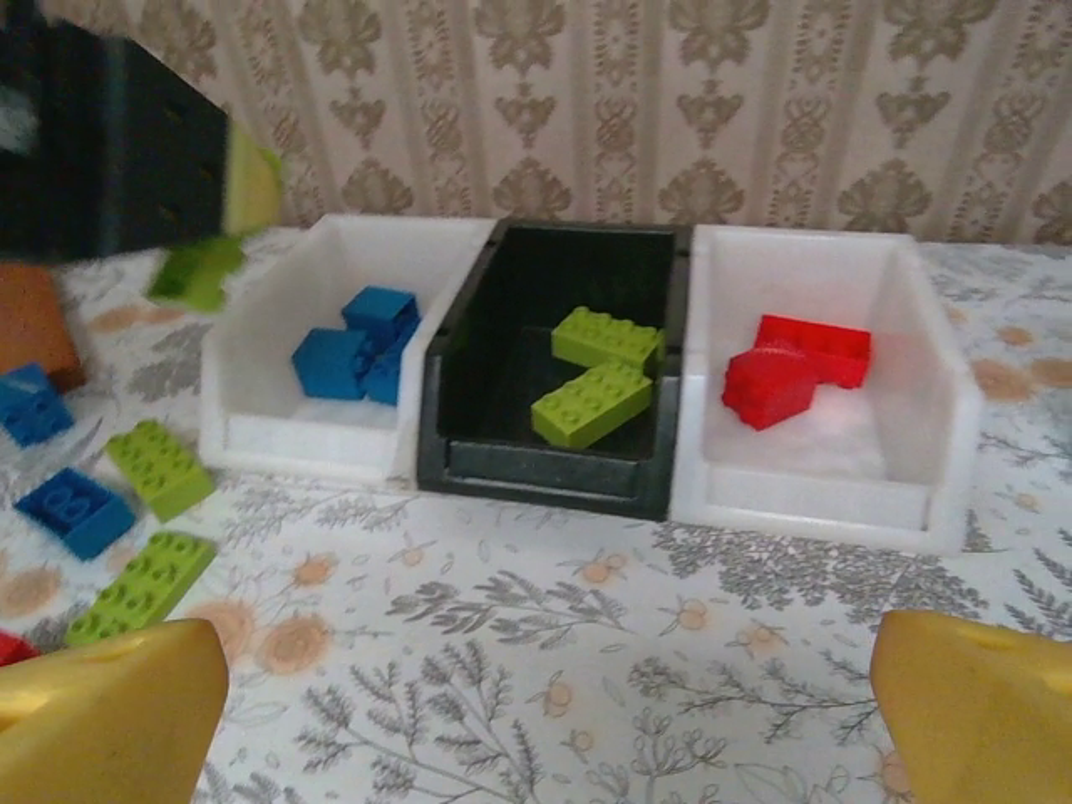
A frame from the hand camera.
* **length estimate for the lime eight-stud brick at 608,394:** 67 mm.
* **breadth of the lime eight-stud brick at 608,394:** 35 mm.
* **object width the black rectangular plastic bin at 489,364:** 118 mm.
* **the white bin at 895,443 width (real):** 119 mm.
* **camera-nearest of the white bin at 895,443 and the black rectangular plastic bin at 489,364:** The white bin.
